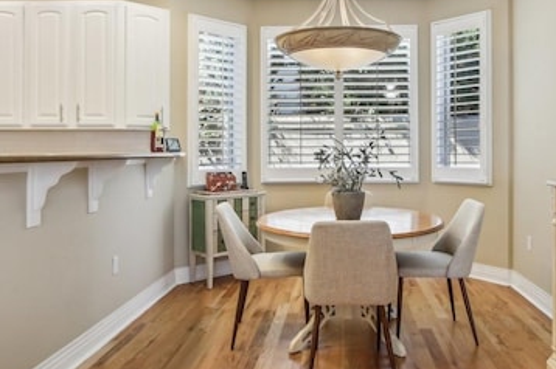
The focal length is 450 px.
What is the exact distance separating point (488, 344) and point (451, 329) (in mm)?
293

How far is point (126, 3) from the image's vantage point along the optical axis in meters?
3.82

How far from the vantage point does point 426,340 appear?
287 centimetres

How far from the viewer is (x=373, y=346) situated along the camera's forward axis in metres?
2.85

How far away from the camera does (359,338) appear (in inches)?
117

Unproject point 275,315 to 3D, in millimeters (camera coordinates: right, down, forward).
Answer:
(6, 958, 3444)

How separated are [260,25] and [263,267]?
2.79m

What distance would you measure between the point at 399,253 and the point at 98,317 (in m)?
1.96

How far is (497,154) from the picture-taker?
3867mm

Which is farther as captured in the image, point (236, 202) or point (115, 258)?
point (236, 202)

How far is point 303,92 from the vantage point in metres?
4.56

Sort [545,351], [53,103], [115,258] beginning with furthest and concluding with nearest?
[53,103] → [115,258] → [545,351]

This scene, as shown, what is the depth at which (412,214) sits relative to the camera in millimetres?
3049

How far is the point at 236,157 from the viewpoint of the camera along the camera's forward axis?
4629 millimetres

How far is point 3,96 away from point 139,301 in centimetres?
210

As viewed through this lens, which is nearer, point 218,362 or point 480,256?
point 218,362

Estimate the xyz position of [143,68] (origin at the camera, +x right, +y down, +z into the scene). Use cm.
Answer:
(-113, -101, 394)

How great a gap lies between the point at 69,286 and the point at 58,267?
6.6 inches

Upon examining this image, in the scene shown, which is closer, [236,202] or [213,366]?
[213,366]

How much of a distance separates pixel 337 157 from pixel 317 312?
967 millimetres

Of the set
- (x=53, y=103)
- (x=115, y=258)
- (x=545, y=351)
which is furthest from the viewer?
(x=53, y=103)

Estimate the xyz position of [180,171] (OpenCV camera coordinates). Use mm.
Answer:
(-873, -141, 4296)

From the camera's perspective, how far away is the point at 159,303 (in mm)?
3858
